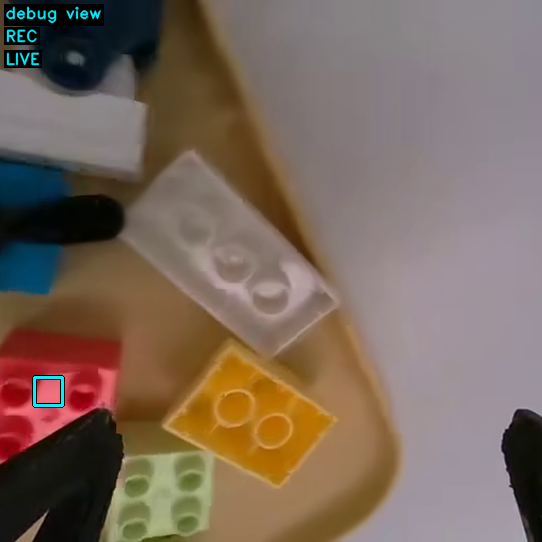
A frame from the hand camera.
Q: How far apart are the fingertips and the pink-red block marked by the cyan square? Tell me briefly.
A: About 3 inches.
